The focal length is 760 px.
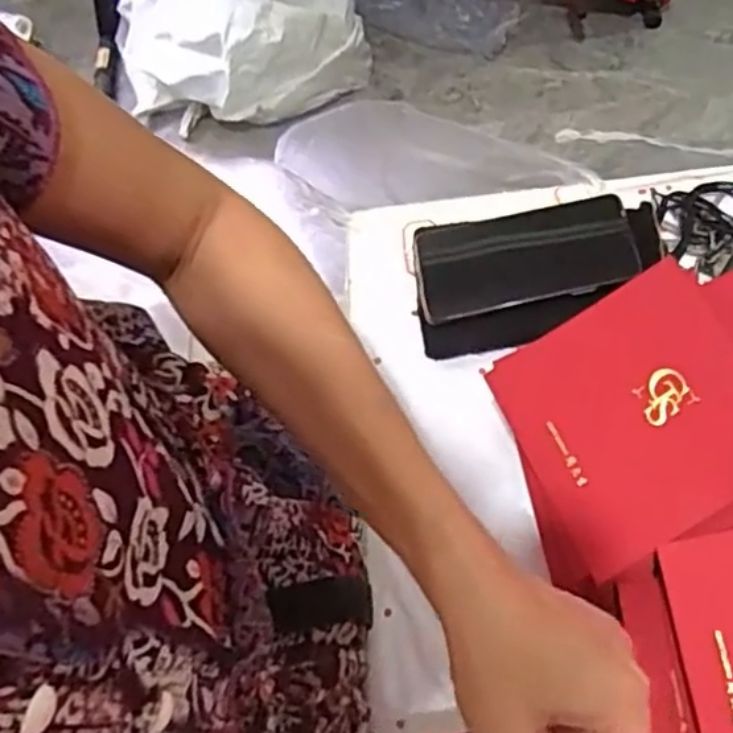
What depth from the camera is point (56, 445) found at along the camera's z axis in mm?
253

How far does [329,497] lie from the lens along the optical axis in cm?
48.1

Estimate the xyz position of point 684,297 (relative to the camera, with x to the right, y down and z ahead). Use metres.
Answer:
(0.193, -0.043, 0.421)

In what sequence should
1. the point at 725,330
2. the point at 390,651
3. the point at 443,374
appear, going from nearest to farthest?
the point at 725,330 < the point at 390,651 < the point at 443,374

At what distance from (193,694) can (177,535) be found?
56 millimetres

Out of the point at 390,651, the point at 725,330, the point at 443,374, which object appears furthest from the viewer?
the point at 443,374

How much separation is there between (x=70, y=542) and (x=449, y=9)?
1749 millimetres

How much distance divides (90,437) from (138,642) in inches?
2.85

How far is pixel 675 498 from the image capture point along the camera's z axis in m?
0.400

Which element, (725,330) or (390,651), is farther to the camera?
(390,651)

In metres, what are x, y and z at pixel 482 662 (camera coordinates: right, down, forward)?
(0.052, 0.116, 0.317)

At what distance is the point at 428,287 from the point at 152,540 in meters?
0.332

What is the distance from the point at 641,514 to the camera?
0.406 m

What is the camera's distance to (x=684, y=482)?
15.80 inches

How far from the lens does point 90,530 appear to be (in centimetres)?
26.2

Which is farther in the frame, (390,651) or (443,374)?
(443,374)

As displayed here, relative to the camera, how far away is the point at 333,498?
48.3 cm

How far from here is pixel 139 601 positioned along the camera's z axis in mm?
295

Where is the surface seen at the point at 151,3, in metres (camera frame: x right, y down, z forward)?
(-0.414, -0.764, 1.640)

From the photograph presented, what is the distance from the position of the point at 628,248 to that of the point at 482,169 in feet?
0.585

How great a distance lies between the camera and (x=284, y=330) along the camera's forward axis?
367 millimetres

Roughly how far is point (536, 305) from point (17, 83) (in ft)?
1.192
